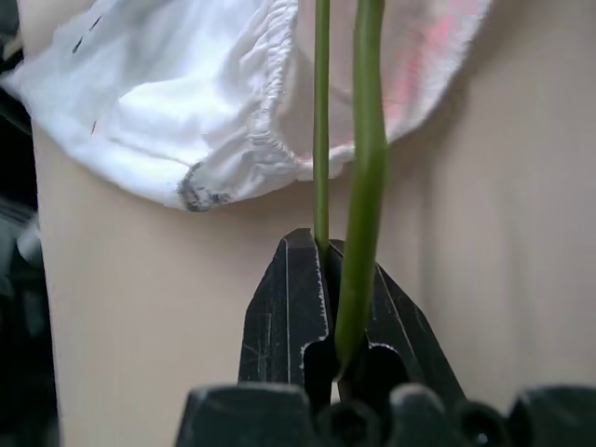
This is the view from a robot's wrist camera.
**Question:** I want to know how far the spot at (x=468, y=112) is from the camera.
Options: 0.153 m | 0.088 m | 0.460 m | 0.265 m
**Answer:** 0.153 m

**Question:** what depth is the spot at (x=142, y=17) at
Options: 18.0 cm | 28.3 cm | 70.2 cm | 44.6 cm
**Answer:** 28.3 cm

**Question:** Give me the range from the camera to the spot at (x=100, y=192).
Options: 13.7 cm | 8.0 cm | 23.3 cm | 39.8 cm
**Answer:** 23.3 cm

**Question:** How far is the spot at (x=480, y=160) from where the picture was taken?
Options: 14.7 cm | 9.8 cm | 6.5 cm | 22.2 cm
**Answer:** 14.7 cm

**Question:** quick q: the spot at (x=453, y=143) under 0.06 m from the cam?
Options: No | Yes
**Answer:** No

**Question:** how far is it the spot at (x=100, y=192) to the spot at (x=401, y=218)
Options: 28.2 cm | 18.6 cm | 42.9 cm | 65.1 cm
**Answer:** 18.6 cm

